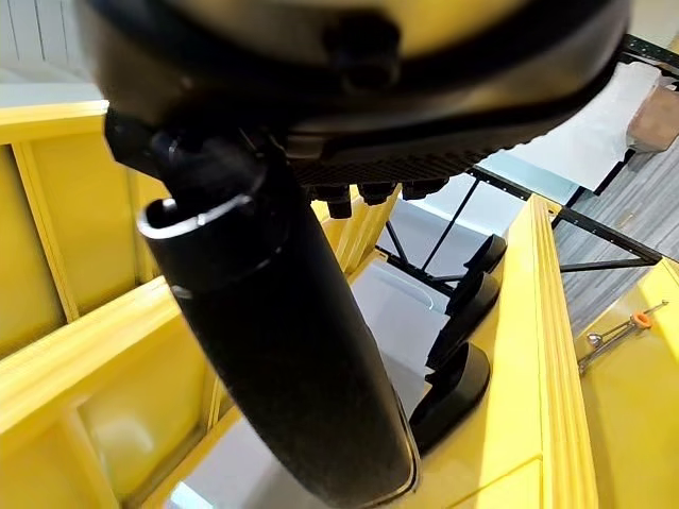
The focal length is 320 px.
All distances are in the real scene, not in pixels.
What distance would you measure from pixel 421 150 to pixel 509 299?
625 mm

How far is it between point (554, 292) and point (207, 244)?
596 millimetres

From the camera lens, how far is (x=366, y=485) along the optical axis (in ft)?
0.27

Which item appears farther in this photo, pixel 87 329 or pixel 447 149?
pixel 87 329

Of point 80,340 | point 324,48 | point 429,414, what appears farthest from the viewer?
point 429,414

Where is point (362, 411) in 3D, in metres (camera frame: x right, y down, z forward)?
(0.006, 0.038, 0.076)

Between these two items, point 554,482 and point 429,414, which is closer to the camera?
point 554,482

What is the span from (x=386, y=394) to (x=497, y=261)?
0.86 metres

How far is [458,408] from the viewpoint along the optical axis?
47.0 cm

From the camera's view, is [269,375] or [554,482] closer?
[269,375]

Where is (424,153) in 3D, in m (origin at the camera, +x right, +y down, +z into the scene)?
(0.017, -0.021, 0.066)

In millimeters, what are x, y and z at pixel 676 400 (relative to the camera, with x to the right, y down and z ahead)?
(629, 272, 583)

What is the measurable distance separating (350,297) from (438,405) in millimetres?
492

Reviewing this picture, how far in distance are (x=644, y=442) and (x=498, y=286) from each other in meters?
0.39

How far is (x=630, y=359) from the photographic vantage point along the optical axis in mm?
743

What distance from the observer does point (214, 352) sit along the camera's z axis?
0.07 meters

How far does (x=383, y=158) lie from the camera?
0.219ft

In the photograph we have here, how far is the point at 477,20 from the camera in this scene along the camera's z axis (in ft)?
0.16

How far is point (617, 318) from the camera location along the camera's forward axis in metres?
0.85

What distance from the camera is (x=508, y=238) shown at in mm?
878

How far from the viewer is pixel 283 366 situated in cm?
6.7

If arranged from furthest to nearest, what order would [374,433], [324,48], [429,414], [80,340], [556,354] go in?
[429,414] > [556,354] > [80,340] > [374,433] > [324,48]

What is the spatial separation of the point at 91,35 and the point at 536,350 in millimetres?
477
